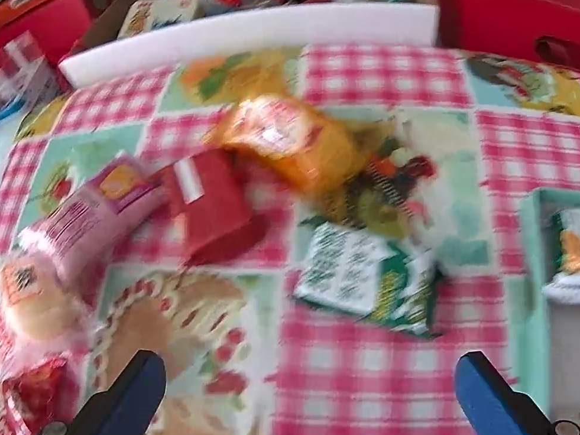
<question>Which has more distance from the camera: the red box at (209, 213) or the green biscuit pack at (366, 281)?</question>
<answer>The red box</answer>
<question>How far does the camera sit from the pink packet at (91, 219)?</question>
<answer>Roughly 0.187 meters</answer>
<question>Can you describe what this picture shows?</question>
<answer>Several colourful wrapped packets lie on a patterned table covering, with the tips of a gripper at the bottom and part of a pale green container on the right.</answer>
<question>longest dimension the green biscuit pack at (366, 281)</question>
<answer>Roughly 0.068 meters</answer>
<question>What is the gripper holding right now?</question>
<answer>Nothing</answer>
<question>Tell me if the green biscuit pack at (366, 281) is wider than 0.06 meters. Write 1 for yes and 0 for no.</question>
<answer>0</answer>
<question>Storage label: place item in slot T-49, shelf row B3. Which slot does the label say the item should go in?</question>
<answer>T-49</answer>
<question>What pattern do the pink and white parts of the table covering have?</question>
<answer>Checked, like gingham</answer>
